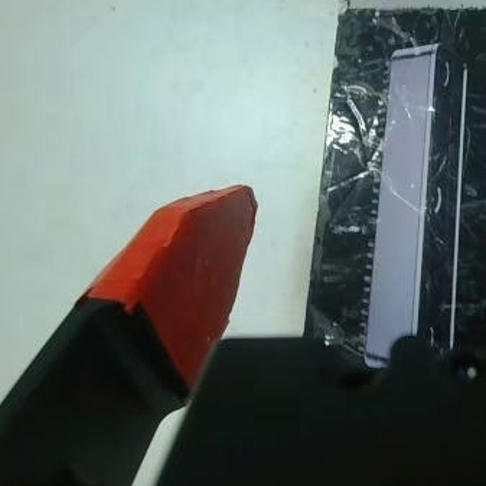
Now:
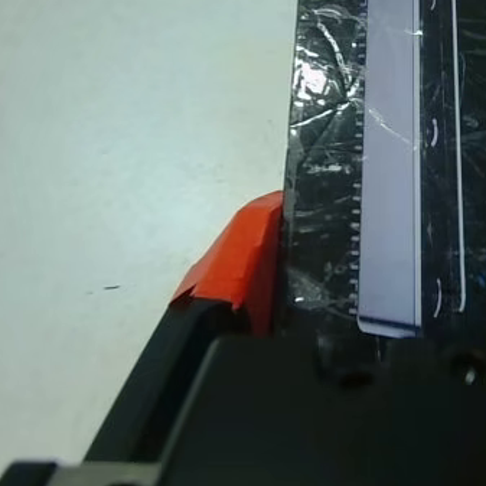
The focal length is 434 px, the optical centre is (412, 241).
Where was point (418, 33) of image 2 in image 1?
moved
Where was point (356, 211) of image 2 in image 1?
moved
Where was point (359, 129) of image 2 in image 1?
moved
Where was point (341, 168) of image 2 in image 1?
moved
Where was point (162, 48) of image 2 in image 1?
out of view
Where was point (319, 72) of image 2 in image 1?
moved
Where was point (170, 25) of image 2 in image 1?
out of view
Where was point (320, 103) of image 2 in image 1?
moved
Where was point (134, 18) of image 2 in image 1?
out of view
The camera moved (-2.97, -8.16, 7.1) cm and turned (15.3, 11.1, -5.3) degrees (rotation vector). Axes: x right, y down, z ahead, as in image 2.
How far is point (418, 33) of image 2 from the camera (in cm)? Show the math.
Match in image 1: it moved, so can't triangulate
Estimated depth ≈ 11.7 cm
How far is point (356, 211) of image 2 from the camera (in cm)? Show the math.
Match in image 1: it moved, so can't triangulate
Estimated depth ≈ 10.6 cm
